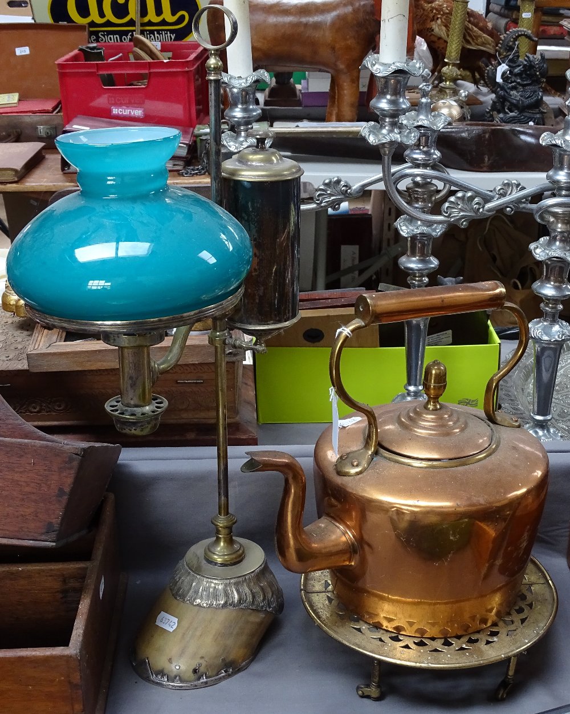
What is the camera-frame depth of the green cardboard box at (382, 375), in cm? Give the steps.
Edge pixels: (255, 389), (499, 362)
Physical span across the line of sight ≈ 38.8 cm
Apparent span = √((499 - 255)² + (389 - 362)²) = 245 px
Focal length ≈ 750 px
Distance from the camera = focal length × physical span / apparent span = 750 × 38.8 / 245 = 118.8 cm
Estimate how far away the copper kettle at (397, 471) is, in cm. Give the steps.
Edge pixels: (397, 290), (397, 634)
Physical span across the line of sight ≈ 28.7 cm
Apparent span = 634 - 290 = 344 px
Distance from the camera = focal length × physical span / apparent span = 750 × 28.7 / 344 = 62.6 cm
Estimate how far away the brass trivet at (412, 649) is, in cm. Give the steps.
Edge pixels: (305, 609), (557, 593)
Physical span across the line of sight ≈ 21.9 cm
Apparent span = √((557 - 305)² + (609 - 593)²) = 253 px
Distance from the camera = focal length × physical span / apparent span = 750 × 21.9 / 253 = 64.9 cm
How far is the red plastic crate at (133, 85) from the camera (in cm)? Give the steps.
Edge pixels: (59, 87), (207, 85)
Physical span across the line of sight ≈ 30.8 cm
Apparent span = √((207 - 59)² + (87 - 85)²) = 148 px
Distance from the camera = focal length × physical span / apparent span = 750 × 30.8 / 148 = 156.1 cm
